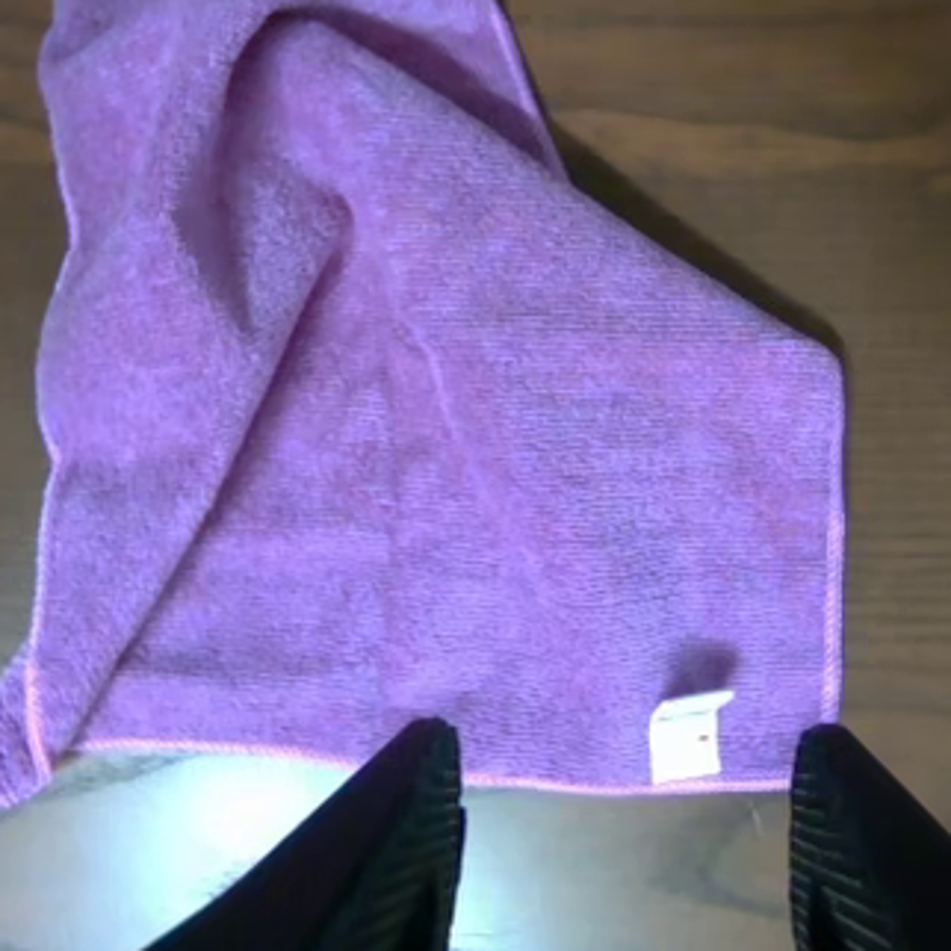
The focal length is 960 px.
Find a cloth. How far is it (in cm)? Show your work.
Pixel: (429, 423)
Edge pixels: (35, 369), (841, 378)
Size in the image = √((841 − 35)² + (378 − 369)²) = 806 px
Physical size ≈ 22.9 cm
Depth = focal length × physical size / size in the image = 960 × 22.9 / 806 = 27.3 cm
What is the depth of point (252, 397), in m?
0.264
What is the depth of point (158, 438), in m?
0.266
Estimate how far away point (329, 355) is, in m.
0.285
